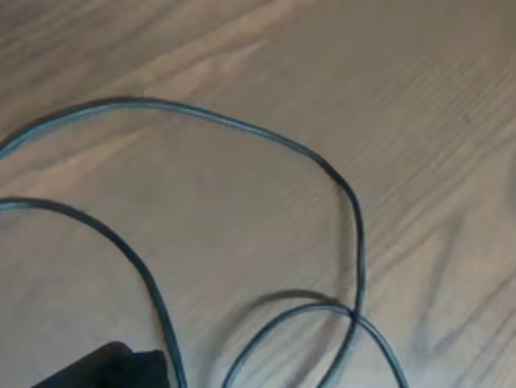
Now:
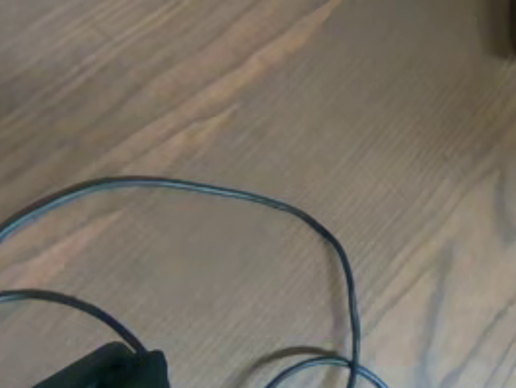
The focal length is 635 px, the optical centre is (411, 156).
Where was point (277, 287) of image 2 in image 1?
[287, 228]
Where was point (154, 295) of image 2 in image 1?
[164, 220]
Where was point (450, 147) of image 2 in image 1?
[474, 110]
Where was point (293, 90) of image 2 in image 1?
[323, 32]
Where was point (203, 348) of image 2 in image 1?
[208, 278]
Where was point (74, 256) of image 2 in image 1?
[89, 171]
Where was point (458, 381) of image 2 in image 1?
[455, 343]
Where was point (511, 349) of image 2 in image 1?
[510, 319]
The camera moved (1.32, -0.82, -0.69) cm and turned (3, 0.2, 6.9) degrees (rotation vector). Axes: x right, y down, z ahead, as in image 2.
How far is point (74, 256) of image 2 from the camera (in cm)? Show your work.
Same point in image 1: (89, 171)
Lens distortion: small
Without the rotation = (89, 171) rotated by (-3, -0.2, -6.9) degrees = (91, 243)
Disparity in x = 91 - 74 = 17 px
Pixels from centre = 91 - 411 = -320 px
Depth = (focal length · move right - pixels from centre · move ahead) / disparity = (635 · 1.32 - (-320) · (-0.69)) / 17 = (838.2 - 220.8) / 17 = 617.4 / 17 = 36.3 cm
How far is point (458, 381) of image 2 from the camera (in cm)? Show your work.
Same point in image 1: (455, 343)
Lens distortion: small
Without the rotation = (455, 343) rotated by (-3, -0.2, -6.9) degrees = (478, 373)
Disparity in x = 478 - 458 = 20 px
Pixels from centre = 478 - 411 = 67 px
Depth = (focal length · move right - pixels from centre · move ahead) / disparity = (635 · 1.32 - 67 · (-0.69)) / 20 = (838.2 - (-46.23)) / 20 = 884.43 / 20 = 44.2 cm
